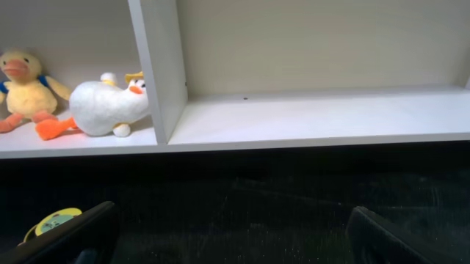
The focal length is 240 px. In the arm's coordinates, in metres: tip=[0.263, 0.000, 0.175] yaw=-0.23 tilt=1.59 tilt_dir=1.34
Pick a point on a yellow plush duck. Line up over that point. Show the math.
Yellow plush duck: at (31, 101)
Going straight down, the gripper lands: below the picture
Offset right in the picture ≈ -0.333 m
Offset up in the picture ≈ 0.282 m
Picture right, in the arm's axes = (cos(yaw), sin(yaw)) = (cos(-0.23), sin(-0.23)) = (0.974, -0.228)
Picture up, in the arm's axes = (-sin(yaw), cos(yaw)) = (0.228, 0.974)
Move = offset right * picture right + offset up * picture up = -0.333 * (0.974, -0.228) + 0.282 * (0.228, 0.974) = (-0.260, 0.351) m
Goal = tip + move = (0.263, 0.000) + (-0.260, 0.351) = (0.003, 0.351) m
Length of the move = sqrt((-0.260)^2 + 0.351^2) = 0.437 m
Lined up already (within 0.02 m)? 0.437 >= 0.02, so no
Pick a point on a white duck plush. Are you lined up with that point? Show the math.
White duck plush: at (106, 106)
Going straight down, the gripper lands: below the picture
Offset right in the picture ≈ -0.176 m
Offset up in the picture ≈ 0.220 m
Picture right, in the arm's axes = (cos(yaw), sin(yaw)) = (cos(-0.23), sin(-0.23)) = (0.974, -0.228)
Picture up, in the arm's axes = (-sin(yaw), cos(yaw)) = (0.228, 0.974)
Move = offset right * picture right + offset up * picture up = -0.176 * (0.974, -0.228) + 0.220 * (0.228, 0.974) = (-0.121, 0.254) m
Goal = tip + move = (0.263, 0.000) + (-0.121, 0.254) = (0.142, 0.254) m
Length of the move = sqrt((-0.121)^2 + 0.254^2) = 0.281 m
Lined up (within 0.02 m)? 0.281 >= 0.02, so no
